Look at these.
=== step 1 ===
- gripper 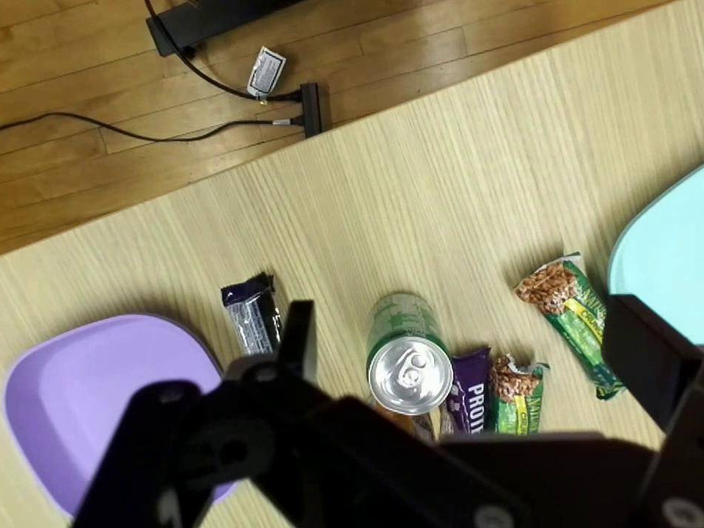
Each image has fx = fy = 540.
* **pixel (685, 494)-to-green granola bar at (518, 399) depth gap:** 35.8 centimetres
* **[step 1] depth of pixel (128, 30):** 108.7 centimetres
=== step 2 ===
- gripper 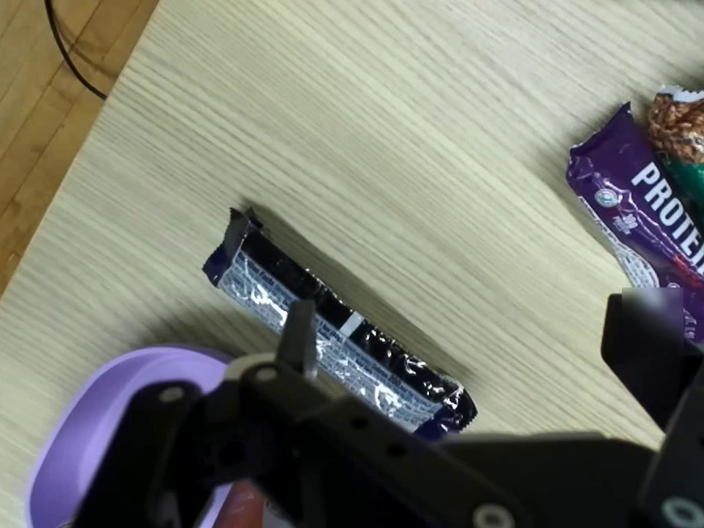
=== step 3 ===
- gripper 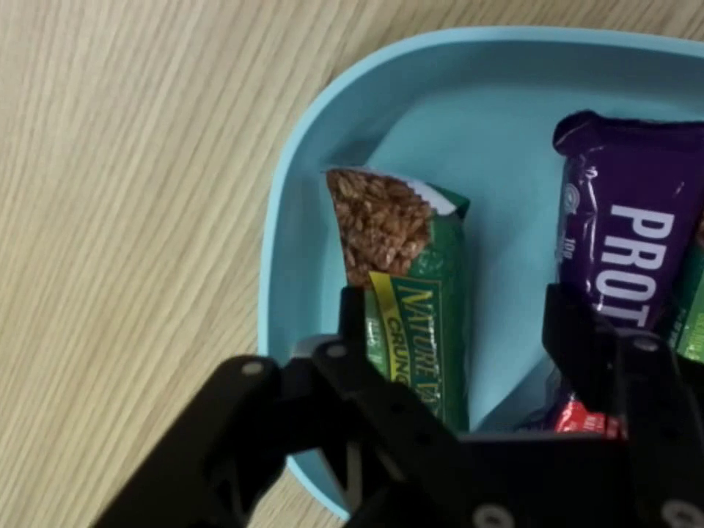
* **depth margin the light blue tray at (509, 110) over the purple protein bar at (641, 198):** 2.5 centimetres
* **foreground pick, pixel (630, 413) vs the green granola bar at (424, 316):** Pixel (630, 413)
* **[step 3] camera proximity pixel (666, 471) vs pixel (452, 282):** Pixel (666, 471)
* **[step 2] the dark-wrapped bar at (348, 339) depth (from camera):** 27.2 centimetres
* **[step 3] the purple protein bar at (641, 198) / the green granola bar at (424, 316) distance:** 7.2 centimetres
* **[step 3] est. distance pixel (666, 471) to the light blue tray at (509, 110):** 13.1 centimetres
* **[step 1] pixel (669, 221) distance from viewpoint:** 41.5 centimetres
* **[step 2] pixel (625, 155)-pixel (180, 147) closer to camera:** Pixel (625, 155)
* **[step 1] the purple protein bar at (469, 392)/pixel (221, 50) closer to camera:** The purple protein bar at (469, 392)
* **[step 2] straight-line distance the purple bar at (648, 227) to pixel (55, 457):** 33.2 centimetres
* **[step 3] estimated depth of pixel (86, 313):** 23.8 centimetres
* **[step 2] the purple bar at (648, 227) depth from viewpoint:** 23.3 centimetres
